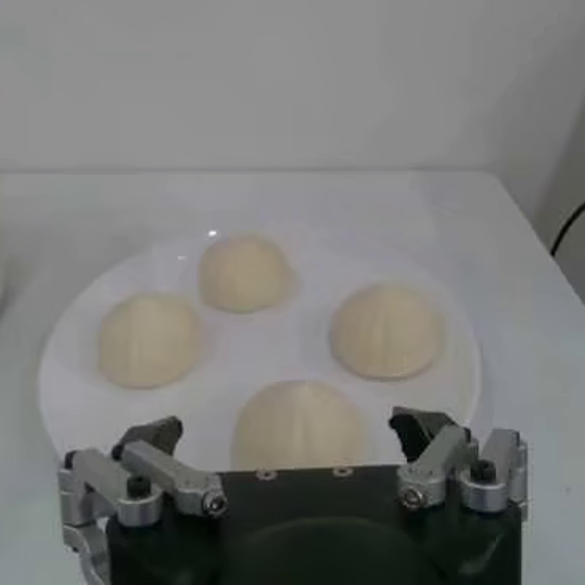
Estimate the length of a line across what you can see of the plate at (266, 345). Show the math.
Actual size ≈ 32.1 cm
Opposite edges: (43, 355), (474, 338)
Apparent size = √((474 − 43)² + (355 − 338)²) = 431 px
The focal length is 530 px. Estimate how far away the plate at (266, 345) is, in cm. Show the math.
Depth = focal length × actual size ÷ apparent size = 530 × 32.1 ÷ 431 = 39.5 cm
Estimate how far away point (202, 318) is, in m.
0.444
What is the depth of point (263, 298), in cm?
45.8
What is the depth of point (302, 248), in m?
0.523
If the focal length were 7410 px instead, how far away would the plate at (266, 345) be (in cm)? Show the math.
Depth = focal length × actual size ÷ apparent size = 7410 × 32.1 ÷ 431 = 551.9 cm
